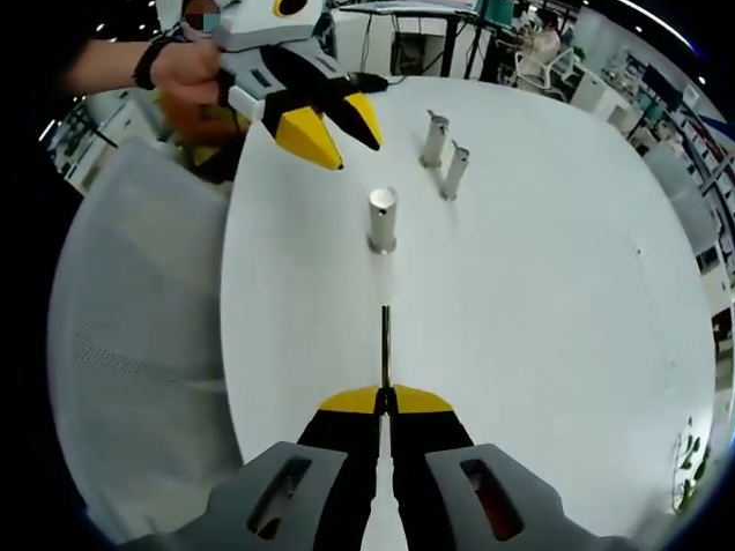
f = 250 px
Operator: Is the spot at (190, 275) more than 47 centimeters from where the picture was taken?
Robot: No
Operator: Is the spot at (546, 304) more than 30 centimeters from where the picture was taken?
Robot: No
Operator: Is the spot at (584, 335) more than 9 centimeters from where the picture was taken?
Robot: Yes
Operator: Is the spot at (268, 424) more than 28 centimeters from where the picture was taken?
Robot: No
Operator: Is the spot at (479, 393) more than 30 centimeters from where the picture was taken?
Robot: No
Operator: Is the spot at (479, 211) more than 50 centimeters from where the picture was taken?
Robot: No
